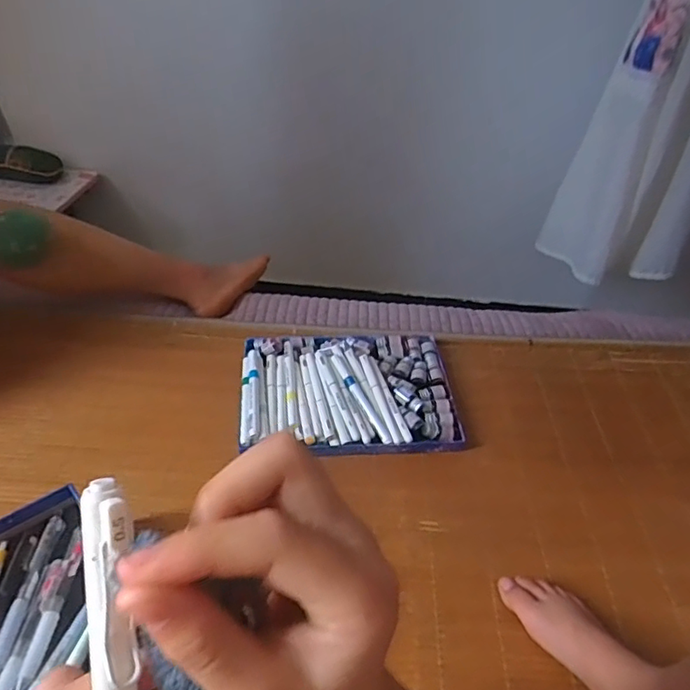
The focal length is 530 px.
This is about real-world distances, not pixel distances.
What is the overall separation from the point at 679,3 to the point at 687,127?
0.207m

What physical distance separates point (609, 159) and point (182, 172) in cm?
110.6

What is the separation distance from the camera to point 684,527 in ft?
1.799

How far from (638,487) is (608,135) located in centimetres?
74.3

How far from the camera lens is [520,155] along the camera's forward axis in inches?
48.42

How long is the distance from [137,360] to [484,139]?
3.309 ft

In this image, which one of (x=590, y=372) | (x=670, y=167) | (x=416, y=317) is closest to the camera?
(x=590, y=372)

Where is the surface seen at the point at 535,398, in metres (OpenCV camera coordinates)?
(0.257, 0.072, 0.711)

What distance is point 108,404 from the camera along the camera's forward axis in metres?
0.665

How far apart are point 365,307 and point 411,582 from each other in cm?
45.0

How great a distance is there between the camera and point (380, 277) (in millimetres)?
1550

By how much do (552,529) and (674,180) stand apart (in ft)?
2.663

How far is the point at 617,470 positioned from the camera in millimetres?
604

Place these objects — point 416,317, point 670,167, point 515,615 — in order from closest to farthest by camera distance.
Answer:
point 515,615, point 416,317, point 670,167

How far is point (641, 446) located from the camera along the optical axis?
0.627 meters

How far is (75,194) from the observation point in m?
1.232

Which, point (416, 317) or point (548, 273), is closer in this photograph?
point (416, 317)

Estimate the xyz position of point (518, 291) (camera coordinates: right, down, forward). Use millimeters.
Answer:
(413, -128, 1257)

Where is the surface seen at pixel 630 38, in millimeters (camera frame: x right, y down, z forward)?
(534, -573, 986)

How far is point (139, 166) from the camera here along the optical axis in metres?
1.495

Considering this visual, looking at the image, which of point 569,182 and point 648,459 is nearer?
point 648,459

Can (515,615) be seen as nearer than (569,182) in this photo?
Yes

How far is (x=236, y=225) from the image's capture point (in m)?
1.564
